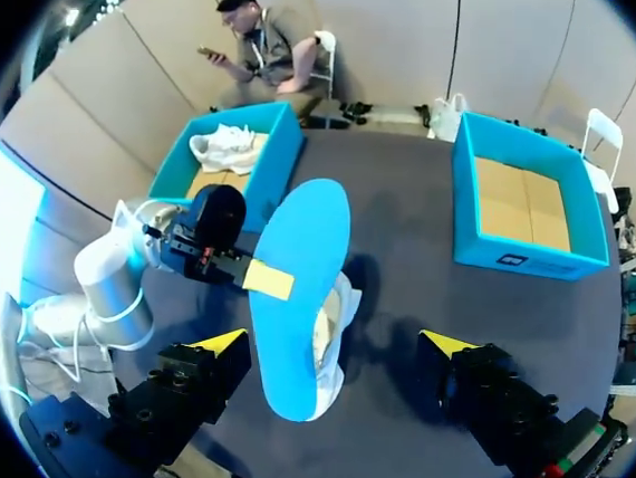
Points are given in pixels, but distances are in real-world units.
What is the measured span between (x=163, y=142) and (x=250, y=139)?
1990 millimetres

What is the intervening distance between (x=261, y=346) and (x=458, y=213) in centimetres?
43.5

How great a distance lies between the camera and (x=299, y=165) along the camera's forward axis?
1.964 ft

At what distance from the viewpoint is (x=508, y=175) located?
1.442 ft

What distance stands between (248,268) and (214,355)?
12.1 centimetres

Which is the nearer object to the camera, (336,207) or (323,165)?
(336,207)

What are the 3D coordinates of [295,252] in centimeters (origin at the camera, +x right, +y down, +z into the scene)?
(-2.0, 1.2, 20.9)

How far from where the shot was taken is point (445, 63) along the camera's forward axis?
3.372 ft

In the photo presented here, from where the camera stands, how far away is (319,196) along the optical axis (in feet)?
0.753

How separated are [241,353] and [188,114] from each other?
8.892 ft

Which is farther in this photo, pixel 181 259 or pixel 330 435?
pixel 330 435

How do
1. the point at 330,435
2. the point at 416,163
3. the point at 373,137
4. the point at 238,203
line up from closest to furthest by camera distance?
the point at 238,203 < the point at 330,435 < the point at 416,163 < the point at 373,137

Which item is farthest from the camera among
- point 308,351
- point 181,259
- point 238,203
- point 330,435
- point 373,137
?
point 373,137

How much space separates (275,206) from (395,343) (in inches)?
15.50

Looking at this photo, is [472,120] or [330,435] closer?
[330,435]

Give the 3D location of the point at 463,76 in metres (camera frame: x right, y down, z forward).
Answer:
(0.947, -1.118, 1.071)

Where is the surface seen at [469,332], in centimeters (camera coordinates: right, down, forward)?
(29.0, 17.9, 36.0)

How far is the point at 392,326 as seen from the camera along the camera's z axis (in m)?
0.407

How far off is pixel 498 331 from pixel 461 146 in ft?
1.292

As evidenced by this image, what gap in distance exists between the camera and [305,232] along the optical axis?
0.215 metres

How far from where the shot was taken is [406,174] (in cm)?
51.5

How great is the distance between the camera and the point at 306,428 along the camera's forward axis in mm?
365

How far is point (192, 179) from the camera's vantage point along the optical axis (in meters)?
0.685
